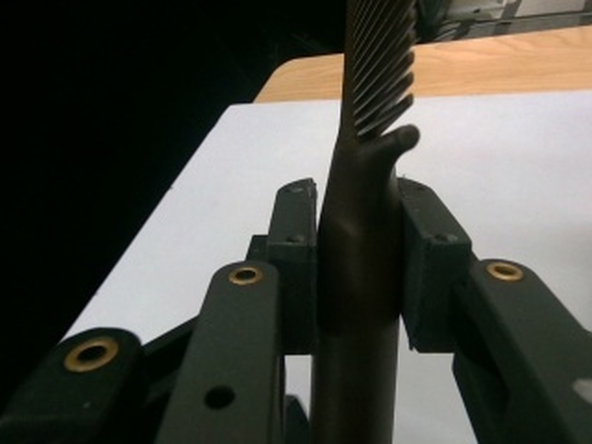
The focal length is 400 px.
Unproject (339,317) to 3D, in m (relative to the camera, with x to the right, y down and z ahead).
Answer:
(0.010, 0.022, 0.092)

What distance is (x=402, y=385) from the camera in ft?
0.690

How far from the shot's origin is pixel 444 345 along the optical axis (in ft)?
0.274

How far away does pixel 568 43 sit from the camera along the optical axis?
31.1cm

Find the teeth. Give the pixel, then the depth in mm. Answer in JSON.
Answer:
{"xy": [380, 63], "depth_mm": 86}

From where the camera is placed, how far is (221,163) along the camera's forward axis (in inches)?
16.12

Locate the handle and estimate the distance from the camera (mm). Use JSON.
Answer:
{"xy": [357, 250], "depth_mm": 89}

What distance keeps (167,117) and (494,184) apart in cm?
101.1

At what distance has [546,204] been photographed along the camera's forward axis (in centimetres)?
22.7

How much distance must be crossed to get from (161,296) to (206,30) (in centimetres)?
102.8

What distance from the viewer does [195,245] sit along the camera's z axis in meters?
0.358

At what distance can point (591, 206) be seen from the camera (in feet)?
0.700

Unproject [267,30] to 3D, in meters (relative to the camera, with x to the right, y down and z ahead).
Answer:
(-0.088, -0.605, 1.274)

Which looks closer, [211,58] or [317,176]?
[317,176]

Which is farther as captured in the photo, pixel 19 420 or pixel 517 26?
pixel 517 26

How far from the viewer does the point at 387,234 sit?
90mm

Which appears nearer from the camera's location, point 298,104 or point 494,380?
point 494,380

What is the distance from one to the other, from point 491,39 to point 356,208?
0.357 meters

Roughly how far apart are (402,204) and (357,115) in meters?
0.023
